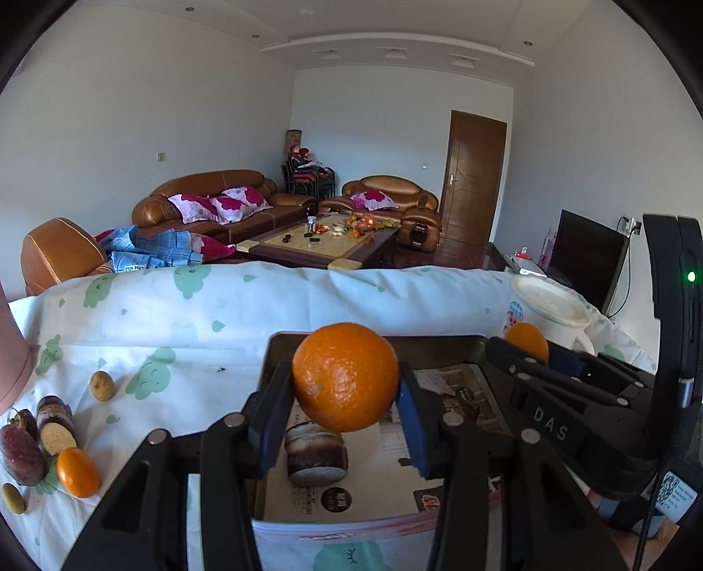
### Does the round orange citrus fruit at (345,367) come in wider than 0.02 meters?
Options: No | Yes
Yes

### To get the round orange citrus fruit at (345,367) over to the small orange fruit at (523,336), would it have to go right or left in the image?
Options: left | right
right

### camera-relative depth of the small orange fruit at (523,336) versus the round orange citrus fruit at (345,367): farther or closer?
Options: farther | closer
farther

